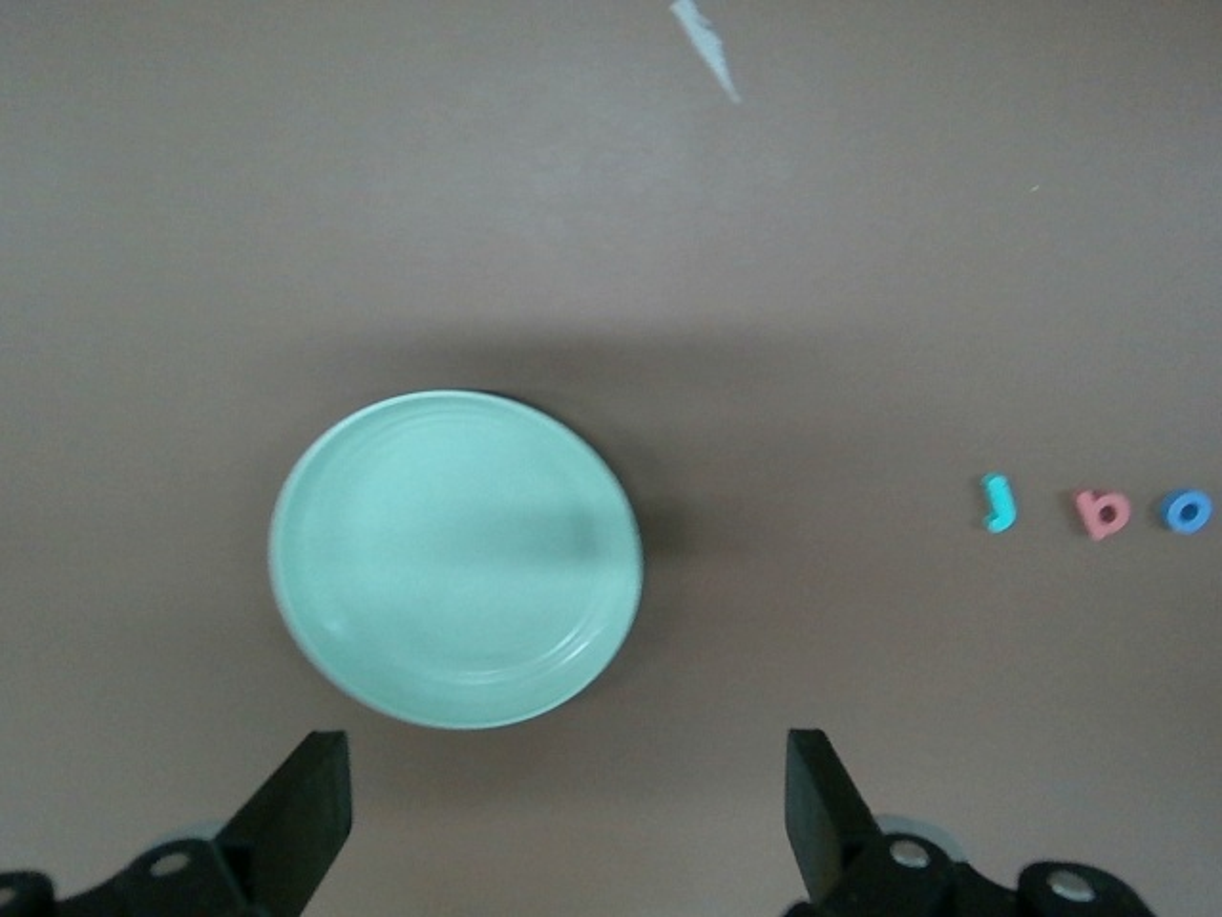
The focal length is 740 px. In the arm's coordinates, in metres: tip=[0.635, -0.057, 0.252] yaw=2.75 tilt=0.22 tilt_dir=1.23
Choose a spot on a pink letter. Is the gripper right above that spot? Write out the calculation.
Pink letter: at (1104, 511)
Spot straight below the gripper: (590, 453)
Offset right in the picture ≈ 0.295 m
Offset up in the picture ≈ -0.050 m
Picture right, in the arm's axes = (cos(yaw), sin(yaw)) = (cos(2.75), sin(2.75)) = (-0.924, 0.382)
Picture up, in the arm's axes = (-sin(yaw), cos(yaw)) = (-0.382, -0.924)
Move = offset right × picture right + offset up × picture up = 0.295 × (-0.924, 0.382) + (-0.050) × (-0.382, -0.924) = (-0.253, 0.159) m
Target = tip + move = (0.635, -0.057) + (-0.253, 0.159) = (0.382, 0.102) m
Distance to move = √((-0.253)² + 0.159²) = 0.299 m
Lined up (within 0.02 m)? 0.299 ≥ 0.02, so no
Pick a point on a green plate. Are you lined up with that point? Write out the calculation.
Green plate: at (455, 558)
Spot straight below the gripper: (590, 453)
Offset right in the picture ≈ -0.079 m
Offset up in the picture ≈ -0.066 m
Picture right, in the arm's axes = (cos(yaw), sin(yaw)) = (cos(2.75), sin(2.75)) = (-0.924, 0.382)
Picture up, in the arm's axes = (-sin(yaw), cos(yaw)) = (-0.382, -0.924)
Move = offset right × picture right + offset up × picture up = -0.079 × (-0.924, 0.382) + (-0.066) × (-0.382, -0.924) = (0.098, 0.031) m
Target = tip + move = (0.635, -0.057) + (0.098, 0.031) = (0.733, -0.026) m
Distance to move = √(0.098² + 0.031²) = 0.103 m
Lined up (within 0.02 m)? 0.103 ≥ 0.02, so no
